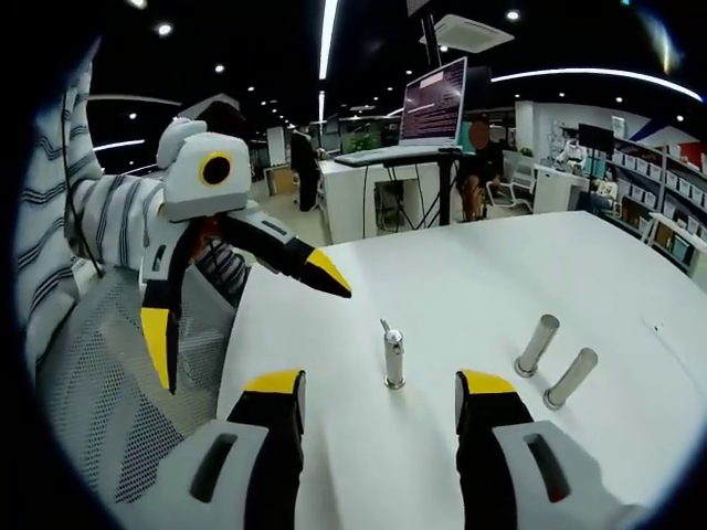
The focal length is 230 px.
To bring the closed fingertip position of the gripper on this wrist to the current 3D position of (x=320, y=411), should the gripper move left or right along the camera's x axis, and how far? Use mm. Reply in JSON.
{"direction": "left", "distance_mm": 45}

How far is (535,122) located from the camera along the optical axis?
11.936 feet

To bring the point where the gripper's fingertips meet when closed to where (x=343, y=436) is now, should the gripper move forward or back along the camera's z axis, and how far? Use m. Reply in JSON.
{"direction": "forward", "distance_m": 0.025}

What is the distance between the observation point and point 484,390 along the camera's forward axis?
0.272ft

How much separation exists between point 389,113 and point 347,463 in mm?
6208

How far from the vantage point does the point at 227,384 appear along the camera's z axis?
191 millimetres

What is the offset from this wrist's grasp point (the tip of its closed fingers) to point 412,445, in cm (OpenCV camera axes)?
(2.9, 7.1, 1.4)

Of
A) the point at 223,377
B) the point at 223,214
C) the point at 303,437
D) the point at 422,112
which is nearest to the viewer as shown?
the point at 303,437

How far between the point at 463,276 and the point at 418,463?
265 millimetres

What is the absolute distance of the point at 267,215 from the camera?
20.2cm

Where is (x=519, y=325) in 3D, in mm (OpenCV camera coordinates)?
(178, 65, 231)

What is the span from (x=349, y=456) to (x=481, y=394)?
0.393ft

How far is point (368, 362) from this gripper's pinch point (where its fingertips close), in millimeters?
96

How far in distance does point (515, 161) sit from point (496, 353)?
8.664 ft

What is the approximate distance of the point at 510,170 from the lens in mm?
1917

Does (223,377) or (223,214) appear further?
(223,377)

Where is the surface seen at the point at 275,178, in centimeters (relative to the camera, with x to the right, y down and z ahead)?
(-215.5, -213.1, 483.4)

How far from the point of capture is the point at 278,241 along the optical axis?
0.186 meters

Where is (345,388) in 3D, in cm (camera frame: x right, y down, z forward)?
(-2.1, 10.6, 19.3)

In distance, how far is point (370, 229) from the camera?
2040 millimetres

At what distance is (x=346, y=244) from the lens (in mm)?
457

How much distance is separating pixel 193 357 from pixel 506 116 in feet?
22.177

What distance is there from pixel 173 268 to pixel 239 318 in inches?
7.33

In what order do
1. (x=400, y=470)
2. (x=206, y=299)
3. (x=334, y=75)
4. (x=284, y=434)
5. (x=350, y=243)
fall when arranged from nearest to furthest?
(x=284, y=434) < (x=400, y=470) < (x=206, y=299) < (x=350, y=243) < (x=334, y=75)

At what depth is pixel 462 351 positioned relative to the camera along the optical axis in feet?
0.702

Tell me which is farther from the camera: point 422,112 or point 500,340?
point 422,112

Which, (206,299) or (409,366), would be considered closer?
(409,366)
